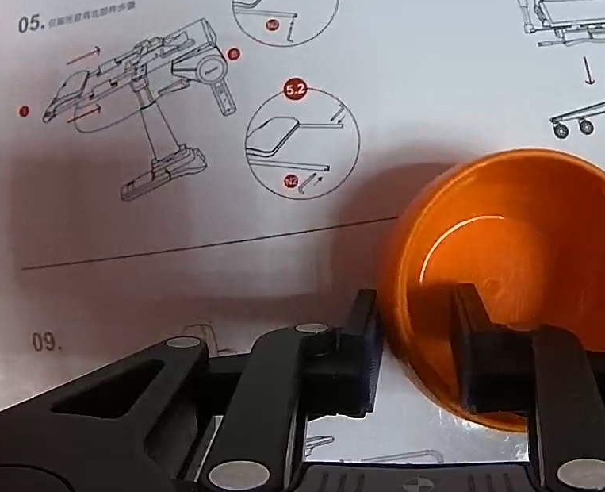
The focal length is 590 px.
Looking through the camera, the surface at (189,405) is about 91 millimetres away.
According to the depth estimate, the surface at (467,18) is 175 millimetres from the camera.
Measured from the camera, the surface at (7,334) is 182 millimetres away.
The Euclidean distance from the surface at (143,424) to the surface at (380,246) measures 108 millimetres.
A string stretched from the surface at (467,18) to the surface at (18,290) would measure 173 millimetres.
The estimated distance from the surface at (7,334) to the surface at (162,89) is 98 millimetres.
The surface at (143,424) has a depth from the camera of 79 millimetres.
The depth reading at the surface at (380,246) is 173 millimetres.
